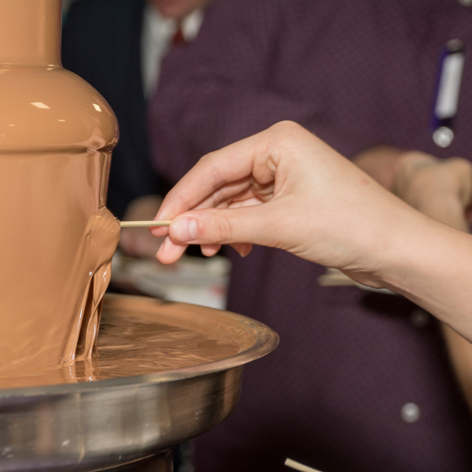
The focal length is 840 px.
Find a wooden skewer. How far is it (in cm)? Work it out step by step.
Position in the image: (144, 223)
Endpoints: (119, 224), (171, 222)
Apparent size = √((171 - 119)² + (224 - 222)²) = 52 px
Actual size ≈ 3.3 cm
Depth = focal length · actual size / apparent size = 840 · 3.3 / 52 = 53.3 cm
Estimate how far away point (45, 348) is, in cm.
47.6
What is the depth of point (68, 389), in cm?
38.4
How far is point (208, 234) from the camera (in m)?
0.537
